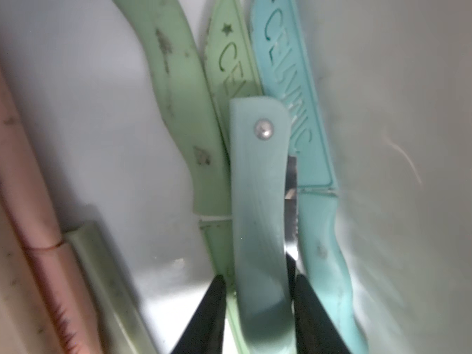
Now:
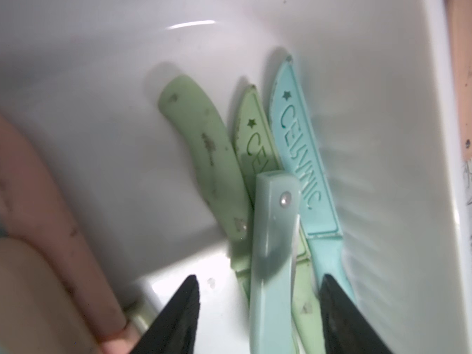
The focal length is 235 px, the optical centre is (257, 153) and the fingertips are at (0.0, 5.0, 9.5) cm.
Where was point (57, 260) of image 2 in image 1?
out of view
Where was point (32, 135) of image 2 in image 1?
out of view
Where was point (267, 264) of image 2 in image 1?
[242, 210]
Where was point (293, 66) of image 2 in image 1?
out of view
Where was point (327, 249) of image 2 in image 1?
[316, 208]
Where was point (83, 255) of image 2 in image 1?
[15, 148]
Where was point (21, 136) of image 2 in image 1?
out of view
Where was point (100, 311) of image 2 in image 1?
[31, 215]
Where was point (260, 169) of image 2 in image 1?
[235, 91]
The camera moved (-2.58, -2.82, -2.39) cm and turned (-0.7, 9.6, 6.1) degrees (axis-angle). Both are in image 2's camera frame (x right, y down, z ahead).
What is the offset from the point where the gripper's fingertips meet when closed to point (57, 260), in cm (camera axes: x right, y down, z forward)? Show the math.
In image 1: out of view, so can't triangulate
Depth by eye ≈ 8.3 cm
Right of the camera ≈ -7.1 cm
Down from the camera ≈ 3.5 cm
Offset = (right, down, depth) - fingertips = (-7.1, 3.5, 8.3) - (0.0, 5.0, 9.5) = (-7.1, -1.5, -1.2) cm
If I closed now, would that point be between the fingertips? no
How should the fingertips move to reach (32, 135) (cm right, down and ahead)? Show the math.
In image 1: out of view, so can't triangulate
Depth by eye ≈ 8.3 cm
Right of the camera = (x - centre x) * depth / focal length = (32 - 257) * 8.3 / 235 = -7.9 cm
Down from the camera = (y - centre y) * depth / focal length = (135 - 153) * 8.3 / 235 = -0.6 cm
Offset = (right, down, depth) - fingertips = (-7.9, -0.6, 8.3) - (0.0, 5.0, 9.5) = (-7.9, -5.6, -1.2) cm
If I closed now, would that point be between the fingertips? no
